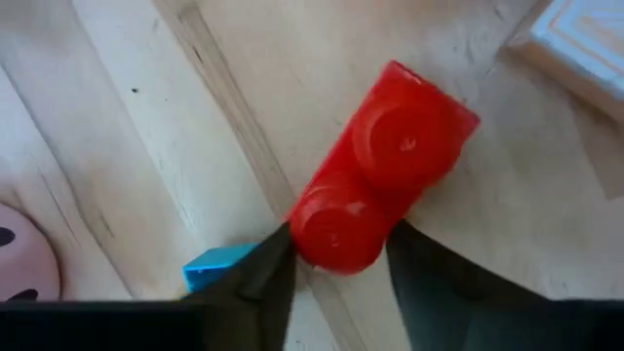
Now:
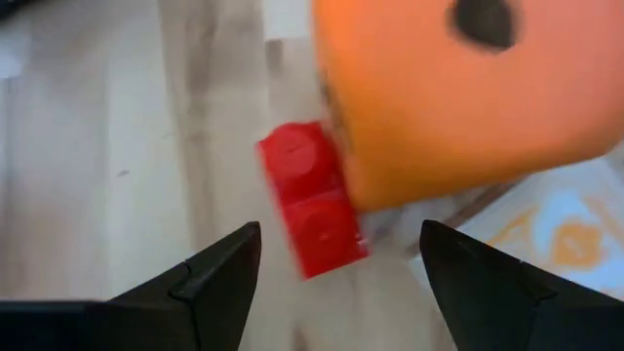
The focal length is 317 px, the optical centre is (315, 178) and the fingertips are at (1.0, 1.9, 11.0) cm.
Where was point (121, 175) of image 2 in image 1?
[133, 92]
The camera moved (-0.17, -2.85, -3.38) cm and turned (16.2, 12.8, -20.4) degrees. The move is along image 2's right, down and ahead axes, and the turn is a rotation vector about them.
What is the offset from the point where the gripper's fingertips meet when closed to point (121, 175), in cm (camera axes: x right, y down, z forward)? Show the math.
In image 1: (133, 92)
Lens distortion: small
With the camera's turn undone = (133, 92) rotated by (-16.2, -12.8, 20.4) degrees = (74, 101)
Disparity in y = 101 - 175 = -74 px
Pixels from centre = 101 - 178 = -77 px
Depth = (focal length * move down - pixels from centre * move ahead) / disparity = (317 * (-2.85) - (-77) * (-3.38)) / (-74) = (-903.45 - 260.26) / (-74) = -1163.71 / (-74) = 15.7 cm
Right of the camera = (x - centre x) * depth / focal length = (121 - 315) * 15.7 / 317 = -9.6 cm
Down from the camera = (y - centre y) * depth / focal length = (175 - 178) * 15.7 / 317 = -0.1 cm
From the fingertips = (right, down, depth) - fingertips = (-9.6, -0.1, 15.7) - (1.0, 1.9, 11.0) = (-10.6, -2.0, 4.7) cm
Would the fingertips close on that exact spot? no
